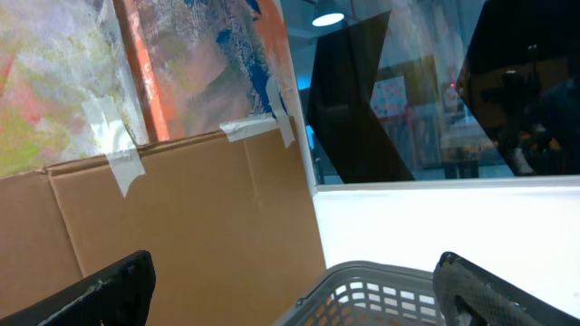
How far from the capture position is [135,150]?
50.2 cm

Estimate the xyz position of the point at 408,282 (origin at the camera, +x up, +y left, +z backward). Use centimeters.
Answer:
(-22.3, -21.5, -54.4)

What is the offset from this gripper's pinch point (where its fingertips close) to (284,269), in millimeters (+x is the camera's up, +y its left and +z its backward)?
(-246, 21, -681)

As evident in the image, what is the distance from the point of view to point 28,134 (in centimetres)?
39.7

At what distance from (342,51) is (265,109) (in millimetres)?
261

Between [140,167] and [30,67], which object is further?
[140,167]

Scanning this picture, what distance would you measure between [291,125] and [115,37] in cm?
47.9

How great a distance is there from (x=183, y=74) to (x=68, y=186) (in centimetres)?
29.5

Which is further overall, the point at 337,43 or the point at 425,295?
the point at 337,43

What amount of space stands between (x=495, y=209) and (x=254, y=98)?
615mm

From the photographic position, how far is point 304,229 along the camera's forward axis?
0.862m

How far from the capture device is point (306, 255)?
2.816ft

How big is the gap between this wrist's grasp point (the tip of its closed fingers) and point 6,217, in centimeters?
45.4

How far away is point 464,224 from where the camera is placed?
0.684m

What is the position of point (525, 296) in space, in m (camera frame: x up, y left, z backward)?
(-0.029, -0.051, -0.064)

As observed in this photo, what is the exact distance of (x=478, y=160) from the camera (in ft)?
2.196

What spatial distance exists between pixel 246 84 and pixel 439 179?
0.532m

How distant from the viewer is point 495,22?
1.963 feet

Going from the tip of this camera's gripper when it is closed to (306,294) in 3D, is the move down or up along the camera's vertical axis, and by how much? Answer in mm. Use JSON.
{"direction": "down", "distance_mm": 210}

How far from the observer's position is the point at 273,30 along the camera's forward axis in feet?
2.703

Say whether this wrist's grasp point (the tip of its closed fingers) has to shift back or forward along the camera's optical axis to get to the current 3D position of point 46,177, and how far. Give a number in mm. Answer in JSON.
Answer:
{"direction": "forward", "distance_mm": 308}

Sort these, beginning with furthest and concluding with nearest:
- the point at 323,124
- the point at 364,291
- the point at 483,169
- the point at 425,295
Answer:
the point at 323,124 → the point at 483,169 → the point at 364,291 → the point at 425,295

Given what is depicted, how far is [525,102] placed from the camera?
1.963ft

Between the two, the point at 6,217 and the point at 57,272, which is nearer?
the point at 6,217

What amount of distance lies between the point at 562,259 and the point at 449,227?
20.5 centimetres

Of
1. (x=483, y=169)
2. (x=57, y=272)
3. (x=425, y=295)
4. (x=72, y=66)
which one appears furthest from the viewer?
(x=483, y=169)

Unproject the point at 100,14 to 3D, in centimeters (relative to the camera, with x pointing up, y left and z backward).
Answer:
(24.6, 31.8, -48.2)
